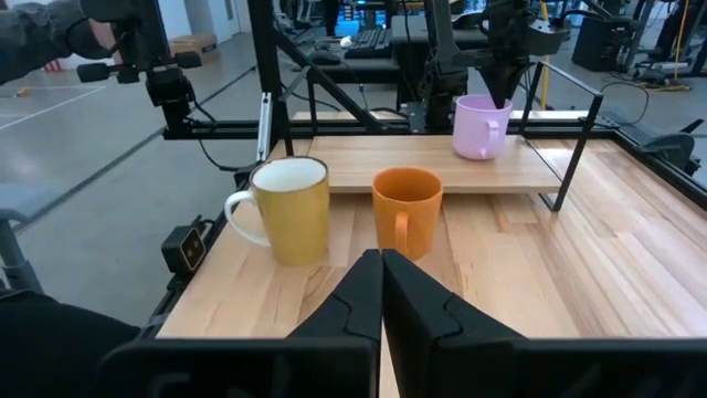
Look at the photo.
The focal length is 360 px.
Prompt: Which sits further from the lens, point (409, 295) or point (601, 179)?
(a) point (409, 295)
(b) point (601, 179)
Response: (b) point (601, 179)

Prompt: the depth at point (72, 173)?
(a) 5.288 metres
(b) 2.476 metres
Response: (b) 2.476 metres

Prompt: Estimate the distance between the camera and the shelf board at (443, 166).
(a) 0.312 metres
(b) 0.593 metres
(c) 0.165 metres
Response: (b) 0.593 metres

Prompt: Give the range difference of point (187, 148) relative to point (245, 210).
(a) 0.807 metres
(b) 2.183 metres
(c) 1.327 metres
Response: (b) 2.183 metres

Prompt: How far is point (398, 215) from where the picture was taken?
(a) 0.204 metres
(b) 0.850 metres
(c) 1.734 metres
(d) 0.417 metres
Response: (d) 0.417 metres

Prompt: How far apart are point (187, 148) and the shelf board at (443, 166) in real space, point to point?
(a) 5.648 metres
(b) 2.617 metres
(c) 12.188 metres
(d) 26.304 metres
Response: (b) 2.617 metres

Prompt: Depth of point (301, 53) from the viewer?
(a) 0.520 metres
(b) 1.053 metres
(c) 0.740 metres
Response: (c) 0.740 metres

